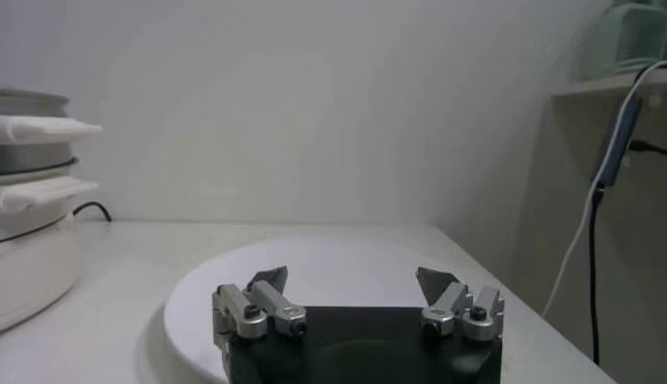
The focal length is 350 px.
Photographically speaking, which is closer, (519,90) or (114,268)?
(114,268)

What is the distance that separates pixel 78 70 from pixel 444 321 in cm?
72.9

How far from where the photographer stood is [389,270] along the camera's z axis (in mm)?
450

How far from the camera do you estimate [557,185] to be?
0.712 meters

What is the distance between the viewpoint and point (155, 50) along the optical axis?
59.8cm

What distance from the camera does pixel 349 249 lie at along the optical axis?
501 millimetres

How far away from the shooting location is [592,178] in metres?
0.501

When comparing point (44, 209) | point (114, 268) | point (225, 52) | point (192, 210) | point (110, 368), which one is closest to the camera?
point (110, 368)

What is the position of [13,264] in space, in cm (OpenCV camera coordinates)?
(-29.5, 6.2, 31.3)

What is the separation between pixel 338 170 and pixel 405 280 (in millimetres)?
303

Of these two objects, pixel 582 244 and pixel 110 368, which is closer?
pixel 110 368

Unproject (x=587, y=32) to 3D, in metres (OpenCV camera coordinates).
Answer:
(0.467, -0.304, 0.640)

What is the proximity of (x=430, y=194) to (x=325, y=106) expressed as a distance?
0.892 ft

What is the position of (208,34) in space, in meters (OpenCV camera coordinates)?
(-0.223, -0.279, 0.596)

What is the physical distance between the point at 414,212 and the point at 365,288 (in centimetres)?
32.9

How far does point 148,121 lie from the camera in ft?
2.056

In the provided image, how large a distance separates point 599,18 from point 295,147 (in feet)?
2.002

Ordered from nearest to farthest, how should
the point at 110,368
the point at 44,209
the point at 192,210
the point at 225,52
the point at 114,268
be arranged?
the point at 110,368
the point at 44,209
the point at 114,268
the point at 225,52
the point at 192,210

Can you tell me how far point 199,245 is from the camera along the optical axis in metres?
0.547

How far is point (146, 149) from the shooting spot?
0.639 metres

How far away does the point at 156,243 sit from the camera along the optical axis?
55.3 centimetres

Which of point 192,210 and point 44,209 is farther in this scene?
point 192,210

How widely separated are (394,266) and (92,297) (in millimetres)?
359
